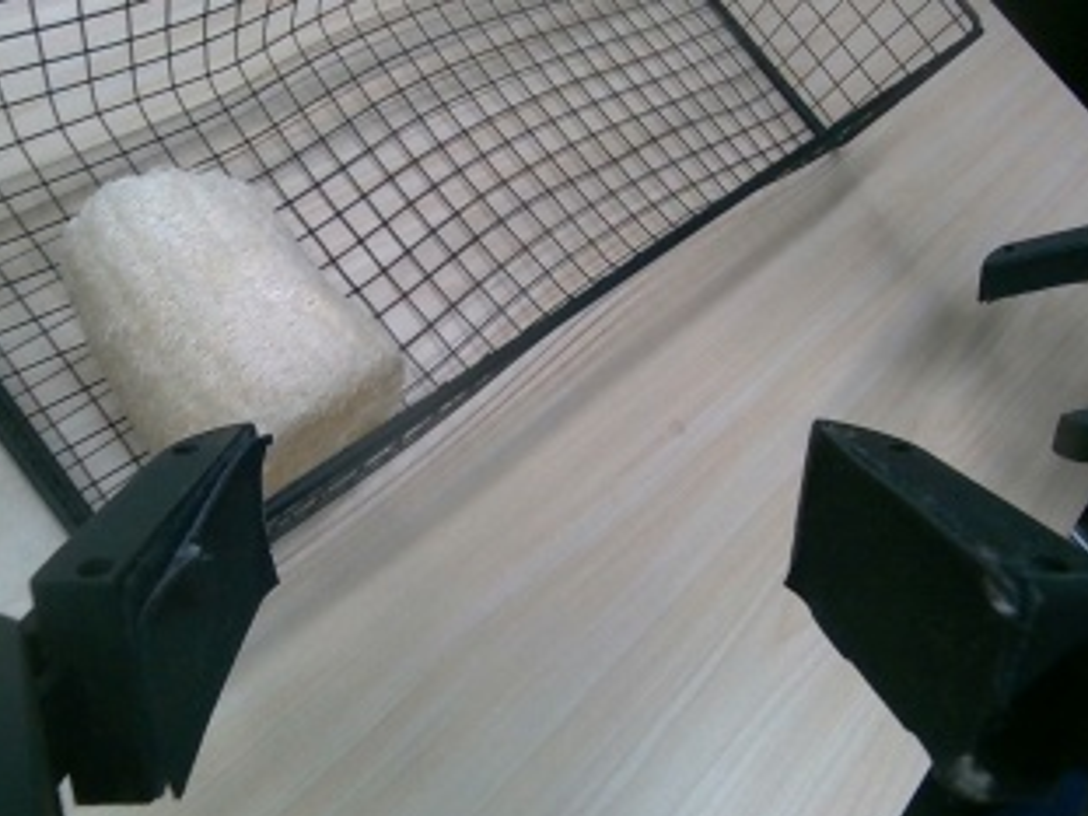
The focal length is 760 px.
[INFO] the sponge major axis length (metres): 0.084
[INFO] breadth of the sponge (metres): 0.058
